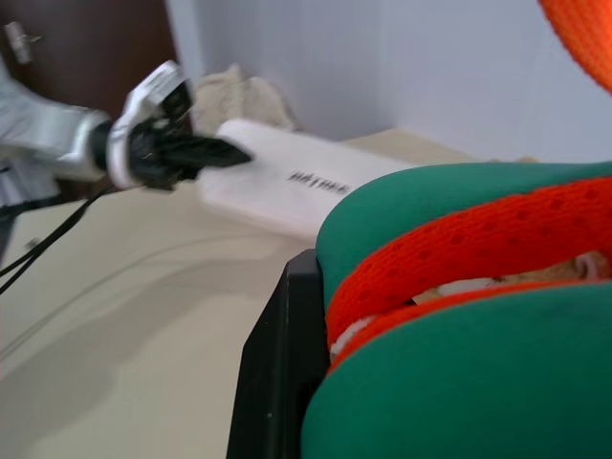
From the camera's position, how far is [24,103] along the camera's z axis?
0.315m

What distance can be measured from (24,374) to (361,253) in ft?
1.312

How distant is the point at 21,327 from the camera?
15.23 inches

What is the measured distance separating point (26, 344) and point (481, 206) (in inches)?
17.53

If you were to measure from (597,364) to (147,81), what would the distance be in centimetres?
37.1

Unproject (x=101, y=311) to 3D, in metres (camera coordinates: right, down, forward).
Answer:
(-0.212, 0.088, 0.399)

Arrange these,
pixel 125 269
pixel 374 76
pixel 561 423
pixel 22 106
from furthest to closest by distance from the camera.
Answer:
pixel 374 76
pixel 125 269
pixel 22 106
pixel 561 423

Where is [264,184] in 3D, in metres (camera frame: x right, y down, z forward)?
(-0.031, -0.038, 0.322)

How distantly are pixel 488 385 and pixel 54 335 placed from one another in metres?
0.435

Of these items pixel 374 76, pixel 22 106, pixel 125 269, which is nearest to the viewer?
pixel 22 106

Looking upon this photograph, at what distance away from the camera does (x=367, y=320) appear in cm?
6.1

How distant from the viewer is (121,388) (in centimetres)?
32.2

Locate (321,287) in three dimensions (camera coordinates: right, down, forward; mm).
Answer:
(4, 11, 71)

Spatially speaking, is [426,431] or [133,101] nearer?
[426,431]

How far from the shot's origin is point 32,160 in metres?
0.334

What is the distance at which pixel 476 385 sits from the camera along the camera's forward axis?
0.050m

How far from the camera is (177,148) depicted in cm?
32.1

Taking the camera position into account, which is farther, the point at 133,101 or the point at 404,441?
the point at 133,101

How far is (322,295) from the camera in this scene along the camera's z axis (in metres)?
0.069

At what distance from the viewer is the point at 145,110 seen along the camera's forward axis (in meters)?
0.331

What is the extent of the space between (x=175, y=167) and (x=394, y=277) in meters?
0.301

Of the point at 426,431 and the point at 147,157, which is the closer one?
the point at 426,431

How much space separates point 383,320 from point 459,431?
1.8 cm
